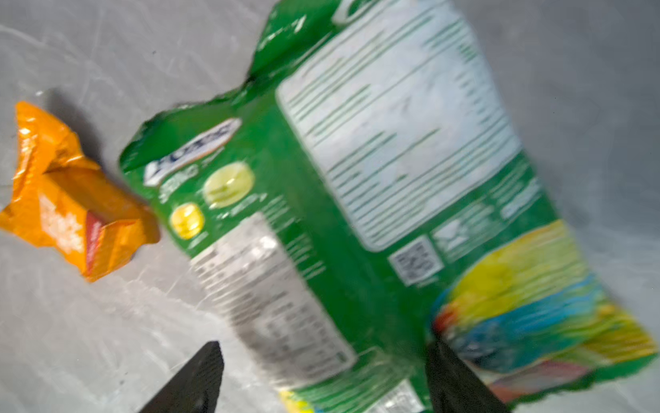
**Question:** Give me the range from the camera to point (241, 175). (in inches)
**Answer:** That's 3 in.

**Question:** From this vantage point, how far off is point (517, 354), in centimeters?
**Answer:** Roughly 9 cm.

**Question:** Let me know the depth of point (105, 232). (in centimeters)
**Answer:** Depth: 12 cm.

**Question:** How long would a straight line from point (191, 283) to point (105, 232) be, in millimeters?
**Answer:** Somewhere around 43 mm.

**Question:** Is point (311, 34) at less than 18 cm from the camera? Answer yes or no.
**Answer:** yes

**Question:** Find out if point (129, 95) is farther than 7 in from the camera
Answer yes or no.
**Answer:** no

